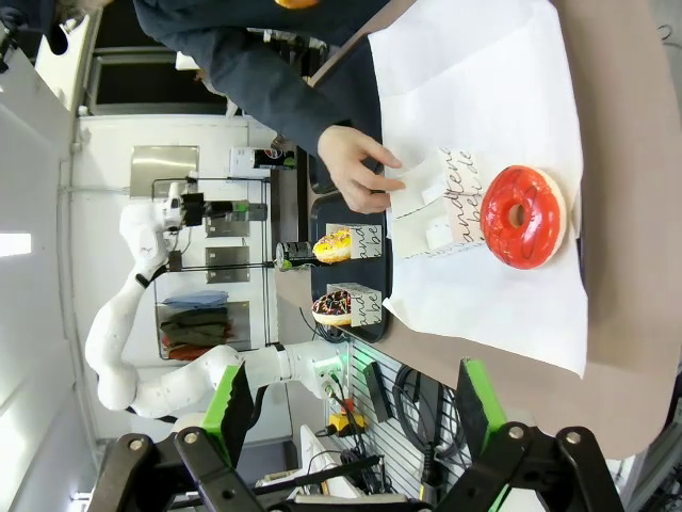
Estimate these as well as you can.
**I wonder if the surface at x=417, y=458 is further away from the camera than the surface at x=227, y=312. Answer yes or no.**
no

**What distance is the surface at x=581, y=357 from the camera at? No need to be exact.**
In camera coordinates, the surface at x=581, y=357 has a depth of 262 millimetres.

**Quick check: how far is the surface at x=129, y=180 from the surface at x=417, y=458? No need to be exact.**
The Euclidean distance from the surface at x=129, y=180 to the surface at x=417, y=458 measures 4020 millimetres.

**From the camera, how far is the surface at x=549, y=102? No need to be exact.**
The surface at x=549, y=102 appears at a camera distance of 286 millimetres.

